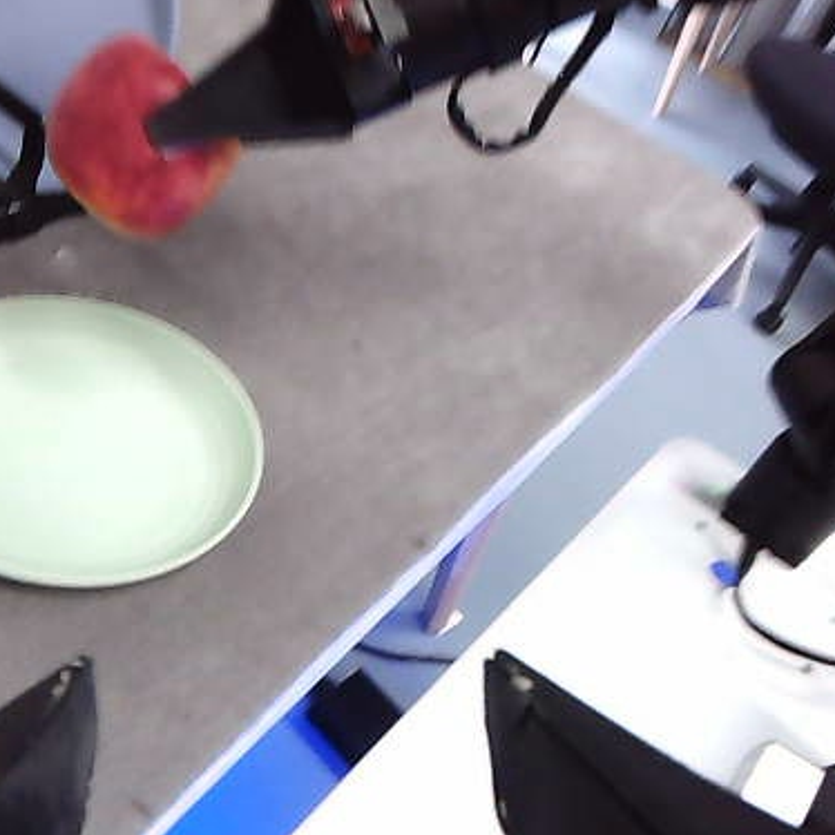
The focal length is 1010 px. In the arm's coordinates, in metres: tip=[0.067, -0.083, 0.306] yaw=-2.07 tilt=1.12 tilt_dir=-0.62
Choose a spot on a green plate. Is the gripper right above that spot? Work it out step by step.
Green plate: pixel (59, 438)
Spot straight below the gripper: below the image
Offset right in the image ~ -0.054 m
Offset up in the image ~ 0.321 m
Image right, in the arm's axes = (cos(yaw), sin(yaw)) = (cos(-2.07), sin(-2.07)) = (-0.479, -0.878)
Image up, in the arm's axes = (-sin(yaw), cos(yaw)) = (0.878, -0.479)
Move = offset right * image right + offset up * image up = -0.054 * (-0.479, -0.878) + 0.321 * (0.878, -0.479) = (0.308, -0.106) m
Goal = tip + move = (0.067, -0.083) + (0.308, -0.106) = (0.375, -0.189) m
Distance to move = sqrt(0.308**2 + (-0.106)**2) = 0.326 m
Lined up (within 0.02 m)? 0.326 >= 0.02, so no
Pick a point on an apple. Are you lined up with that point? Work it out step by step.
Apple: pixel (144, 190)
Spot straight below the gripper: below the image
Offset right in the image ~ -0.032 m
Offset up in the image ~ 0.360 m
Image right, in the arm's axes = (cos(yaw), sin(yaw)) = (cos(-2.07), sin(-2.07)) = (-0.479, -0.878)
Image up, in the arm's axes = (-sin(yaw), cos(yaw)) = (0.878, -0.479)
Move = offset right * image right + offset up * image up = -0.032 * (-0.479, -0.878) + 0.360 * (0.878, -0.479) = (0.331, -0.144) m
Goal = tip + move = (0.067, -0.083) + (0.331, -0.144) = (0.398, -0.227) m
Distance to move = sqrt(0.331**2 + (-0.144)**2) = 0.361 m
Lined up (within 0.02 m)? 0.361 >= 0.02, so no
